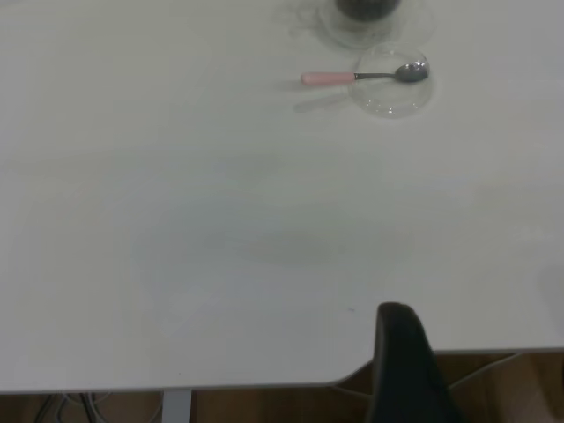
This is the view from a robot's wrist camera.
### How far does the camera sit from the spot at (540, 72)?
56.6 cm, roughly.

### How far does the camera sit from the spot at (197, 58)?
58.0 cm, roughly.

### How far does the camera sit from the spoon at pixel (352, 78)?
56.7 cm, roughly.

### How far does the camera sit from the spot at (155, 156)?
52.7 cm, roughly.

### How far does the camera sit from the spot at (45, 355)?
44.5 cm, roughly.

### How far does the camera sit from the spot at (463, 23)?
59.7 cm, roughly.

